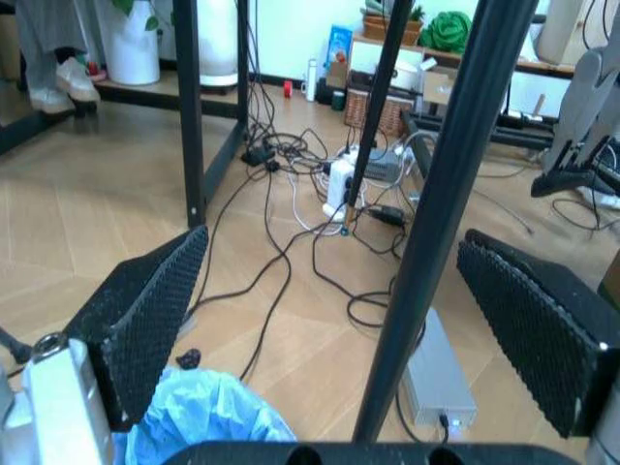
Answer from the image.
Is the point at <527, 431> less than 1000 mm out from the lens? Yes
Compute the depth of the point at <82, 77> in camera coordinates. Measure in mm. 1292
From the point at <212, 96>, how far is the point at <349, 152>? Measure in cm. 109.7
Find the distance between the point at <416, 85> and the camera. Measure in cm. 200.2
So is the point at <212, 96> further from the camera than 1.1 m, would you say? Yes
